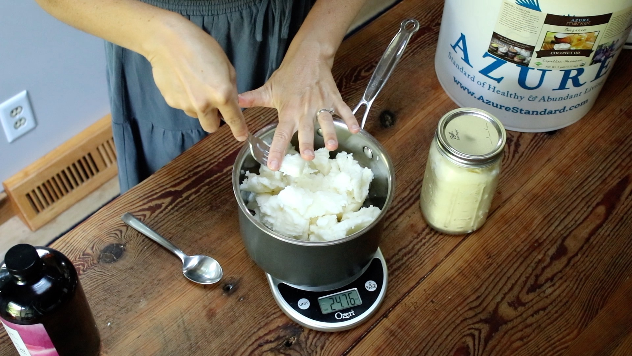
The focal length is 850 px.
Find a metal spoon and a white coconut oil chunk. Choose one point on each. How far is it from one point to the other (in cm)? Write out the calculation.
Metal spoon: pixel (189, 263), depth ≈ 112.0 cm
White coconut oil chunk: pixel (311, 196), depth ≈ 105.9 cm
Offset in the image plane ≈ 18.5 cm
Depth offset = 112.0 − 105.9 = 6.1 cm
Total distance = √(offset in the image plane² + depth offset²) = √(18.5² + 6.1²) = 19.5 cm
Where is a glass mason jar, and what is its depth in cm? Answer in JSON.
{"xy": [462, 171], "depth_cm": 107.2}
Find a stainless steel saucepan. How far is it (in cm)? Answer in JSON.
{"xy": [380, 195], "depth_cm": 112.2}
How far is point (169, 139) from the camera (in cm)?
142.0
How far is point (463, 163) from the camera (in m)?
1.053
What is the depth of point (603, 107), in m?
1.319
